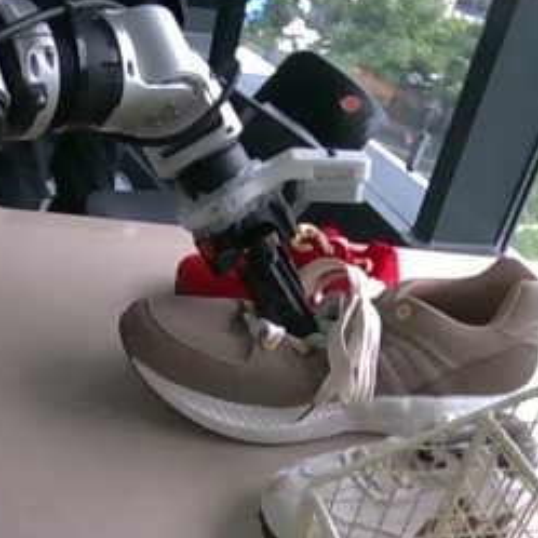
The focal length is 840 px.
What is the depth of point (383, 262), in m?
0.587
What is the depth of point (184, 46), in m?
0.458
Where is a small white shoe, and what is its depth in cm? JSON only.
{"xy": [394, 508], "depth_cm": 41.9}
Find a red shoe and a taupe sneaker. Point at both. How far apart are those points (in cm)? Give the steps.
Red shoe: pixel (312, 243), depth ~ 53.4 cm
Taupe sneaker: pixel (409, 357), depth ~ 49.5 cm
Difference across the image ~ 9.1 cm
Depth difference = 53.4 - 49.5 = 3.9 cm
Distance = sqrt(difference across the image**2 + depth difference**2) = sqrt(9.1**2 + 3.9**2) = 9.9 cm
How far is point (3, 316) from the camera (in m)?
0.572
